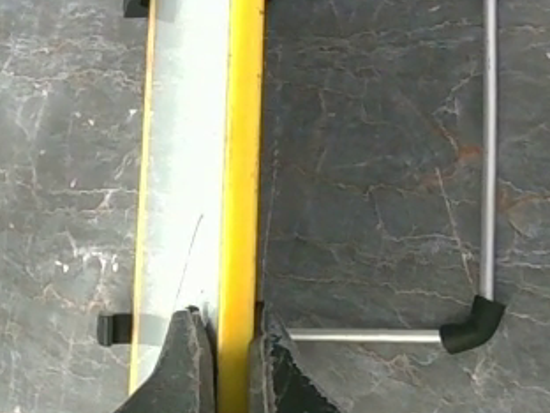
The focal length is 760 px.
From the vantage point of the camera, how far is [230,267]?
0.12 meters

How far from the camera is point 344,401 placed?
11.57 inches

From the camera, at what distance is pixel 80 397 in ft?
1.16

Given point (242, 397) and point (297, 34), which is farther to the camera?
point (297, 34)

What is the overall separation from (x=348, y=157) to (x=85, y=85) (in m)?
0.15

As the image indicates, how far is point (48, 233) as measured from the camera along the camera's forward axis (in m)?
0.38

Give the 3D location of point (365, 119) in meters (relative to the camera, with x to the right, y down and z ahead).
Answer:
(0.037, -0.035, 0.315)

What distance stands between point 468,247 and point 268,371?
192mm

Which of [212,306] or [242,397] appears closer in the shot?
[242,397]

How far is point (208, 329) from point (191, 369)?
2.0 cm

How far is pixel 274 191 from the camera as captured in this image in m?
0.33

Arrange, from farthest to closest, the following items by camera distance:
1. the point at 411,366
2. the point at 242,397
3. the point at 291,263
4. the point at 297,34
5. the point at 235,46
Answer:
1. the point at 297,34
2. the point at 291,263
3. the point at 411,366
4. the point at 235,46
5. the point at 242,397

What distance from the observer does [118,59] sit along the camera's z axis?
385mm

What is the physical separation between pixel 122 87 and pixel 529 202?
0.20 metres

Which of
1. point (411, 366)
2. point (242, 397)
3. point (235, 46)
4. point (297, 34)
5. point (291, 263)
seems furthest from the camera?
point (297, 34)

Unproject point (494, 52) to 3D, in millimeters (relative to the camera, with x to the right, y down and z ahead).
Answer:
(83, -58, 295)

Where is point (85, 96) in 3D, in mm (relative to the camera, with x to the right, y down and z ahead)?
(-98, -56, 391)

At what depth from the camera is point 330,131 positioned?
0.32m

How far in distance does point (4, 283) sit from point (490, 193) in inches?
9.83

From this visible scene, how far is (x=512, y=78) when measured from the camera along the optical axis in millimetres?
290

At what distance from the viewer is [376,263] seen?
0.983 ft

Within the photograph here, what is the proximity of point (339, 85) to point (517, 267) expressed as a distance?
0.347 ft
